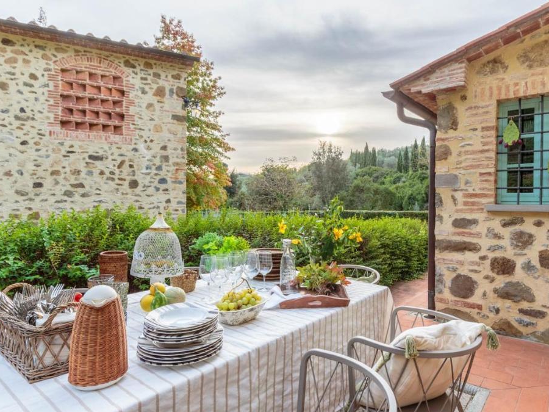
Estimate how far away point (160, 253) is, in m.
1.98
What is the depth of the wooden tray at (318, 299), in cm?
194.4
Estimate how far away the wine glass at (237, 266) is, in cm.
205.1
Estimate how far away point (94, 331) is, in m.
1.08
